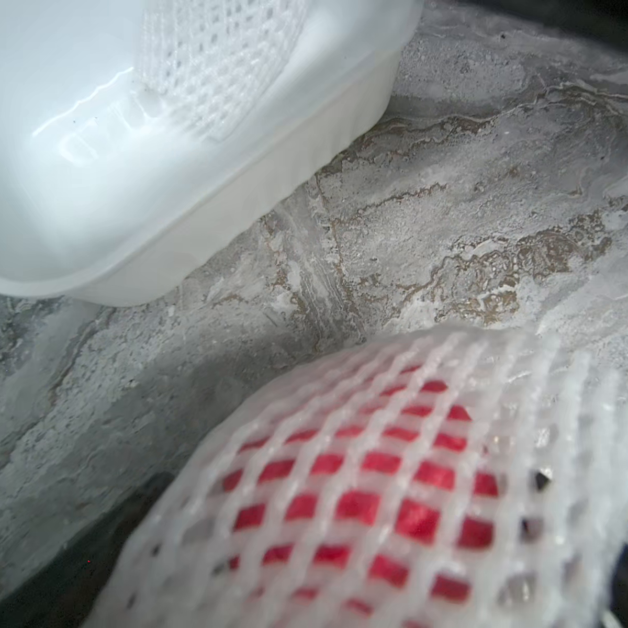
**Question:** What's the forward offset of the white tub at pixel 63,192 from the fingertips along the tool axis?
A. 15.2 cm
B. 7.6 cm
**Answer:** A

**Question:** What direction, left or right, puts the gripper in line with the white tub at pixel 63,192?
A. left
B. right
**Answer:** A

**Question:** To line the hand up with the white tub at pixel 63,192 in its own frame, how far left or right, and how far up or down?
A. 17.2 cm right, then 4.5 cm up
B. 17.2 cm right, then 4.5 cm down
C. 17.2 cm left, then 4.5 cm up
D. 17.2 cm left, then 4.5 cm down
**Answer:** C

